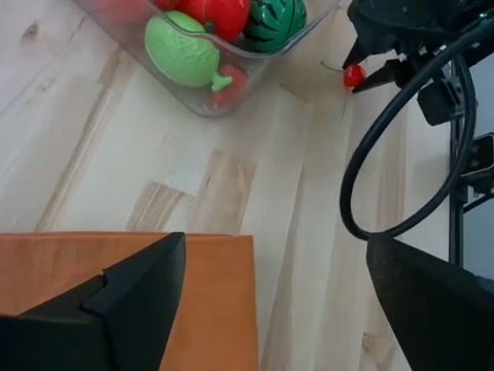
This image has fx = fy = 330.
the orange cloth at 70,262 z distance from camera (centimeters): 22.6
shift to point the jaws at the orange cloth at 70,262 (centimeters): left by 13.2 / down by 6.9
